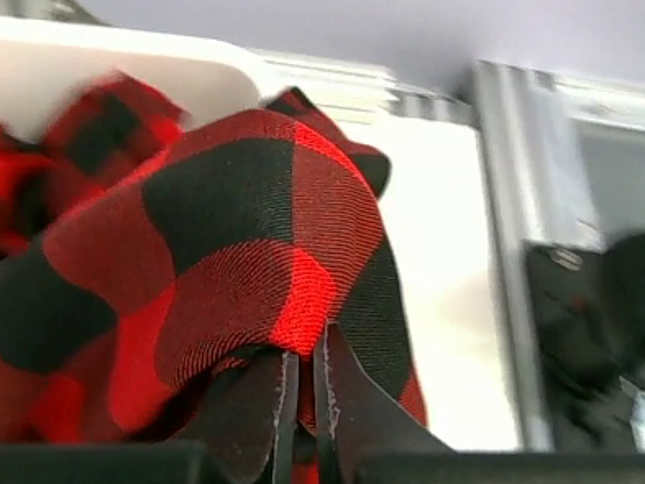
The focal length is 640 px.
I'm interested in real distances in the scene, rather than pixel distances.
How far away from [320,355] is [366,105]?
18.39 inches

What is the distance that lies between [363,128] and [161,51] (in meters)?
0.254

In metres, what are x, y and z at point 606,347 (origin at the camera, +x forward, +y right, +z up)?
(0.394, 0.176, -0.065)

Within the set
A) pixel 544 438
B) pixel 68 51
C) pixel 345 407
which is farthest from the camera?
pixel 544 438

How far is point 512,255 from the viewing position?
1.751 ft

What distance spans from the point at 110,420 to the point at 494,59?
0.591 metres

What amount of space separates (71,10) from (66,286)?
1.364ft

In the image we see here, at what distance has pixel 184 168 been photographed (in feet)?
0.502

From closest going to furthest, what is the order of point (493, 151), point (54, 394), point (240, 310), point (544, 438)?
1. point (240, 310)
2. point (54, 394)
3. point (544, 438)
4. point (493, 151)

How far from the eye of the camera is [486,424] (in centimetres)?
45.9

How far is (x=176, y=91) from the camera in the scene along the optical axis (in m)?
0.380

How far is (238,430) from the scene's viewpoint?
0.271ft

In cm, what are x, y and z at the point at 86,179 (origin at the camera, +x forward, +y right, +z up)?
(29.9, -11.1, 2.9)

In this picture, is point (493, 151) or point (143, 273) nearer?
point (143, 273)

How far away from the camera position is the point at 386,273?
160 millimetres

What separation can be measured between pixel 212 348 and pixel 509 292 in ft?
1.399

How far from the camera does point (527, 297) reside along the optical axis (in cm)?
51.2

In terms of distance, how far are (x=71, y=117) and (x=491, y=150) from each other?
39.6 cm

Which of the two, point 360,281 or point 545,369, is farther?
point 545,369

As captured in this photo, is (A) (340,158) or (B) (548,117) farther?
(B) (548,117)

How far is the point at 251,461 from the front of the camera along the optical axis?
0.232 feet

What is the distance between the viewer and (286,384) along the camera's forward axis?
0.102 m

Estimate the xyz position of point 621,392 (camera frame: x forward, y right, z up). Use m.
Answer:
(0.480, 0.226, -0.114)
